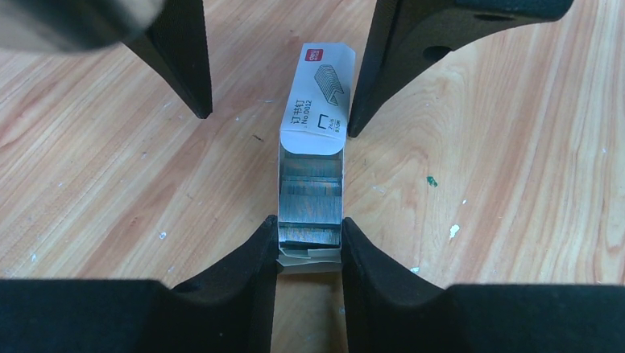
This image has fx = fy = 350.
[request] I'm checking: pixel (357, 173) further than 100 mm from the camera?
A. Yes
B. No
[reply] A
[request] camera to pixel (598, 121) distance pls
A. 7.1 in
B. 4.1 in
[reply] A
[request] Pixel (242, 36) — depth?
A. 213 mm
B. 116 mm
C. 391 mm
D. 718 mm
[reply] A
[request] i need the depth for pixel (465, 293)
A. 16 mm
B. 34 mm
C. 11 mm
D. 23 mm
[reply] B
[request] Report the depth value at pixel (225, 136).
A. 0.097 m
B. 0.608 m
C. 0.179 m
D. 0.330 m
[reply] C
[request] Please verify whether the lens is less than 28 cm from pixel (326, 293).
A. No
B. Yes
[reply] B
